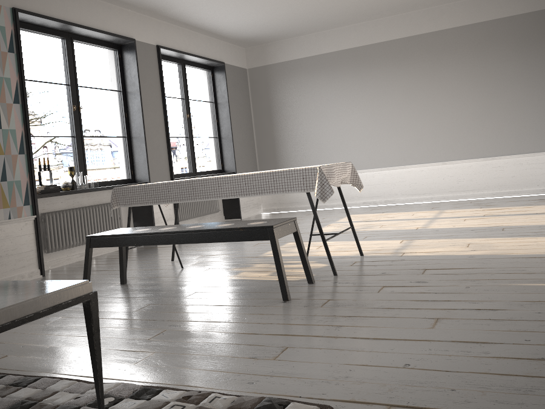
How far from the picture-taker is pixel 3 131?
4.89m

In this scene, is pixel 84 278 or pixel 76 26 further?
pixel 76 26

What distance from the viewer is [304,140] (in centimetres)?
924

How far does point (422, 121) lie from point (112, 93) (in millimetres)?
4701

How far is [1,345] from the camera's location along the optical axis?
300 centimetres

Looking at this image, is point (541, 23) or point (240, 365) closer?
point (240, 365)

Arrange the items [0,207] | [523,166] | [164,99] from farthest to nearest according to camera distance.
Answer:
[523,166] → [164,99] → [0,207]

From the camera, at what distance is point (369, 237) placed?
5.45m

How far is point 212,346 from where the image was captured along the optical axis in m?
2.60

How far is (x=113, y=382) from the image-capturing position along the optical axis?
228 centimetres

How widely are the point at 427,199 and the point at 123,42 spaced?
5092 mm

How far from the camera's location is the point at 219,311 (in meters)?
3.22

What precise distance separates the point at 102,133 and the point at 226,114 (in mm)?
44206

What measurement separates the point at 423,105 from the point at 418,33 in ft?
3.74

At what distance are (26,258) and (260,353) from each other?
3.47m

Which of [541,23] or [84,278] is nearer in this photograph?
[84,278]

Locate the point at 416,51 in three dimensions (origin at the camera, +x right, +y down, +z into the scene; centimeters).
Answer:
(226, -240, 830)

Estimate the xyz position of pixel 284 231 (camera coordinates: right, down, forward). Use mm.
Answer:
(79, 173, 3470)

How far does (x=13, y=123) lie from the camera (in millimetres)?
4987

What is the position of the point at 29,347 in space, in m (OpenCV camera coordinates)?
(-1.30, 0.76, 2.91)

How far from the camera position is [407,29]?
832cm

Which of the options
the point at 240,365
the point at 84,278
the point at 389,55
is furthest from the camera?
the point at 389,55

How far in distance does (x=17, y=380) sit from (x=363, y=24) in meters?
7.68
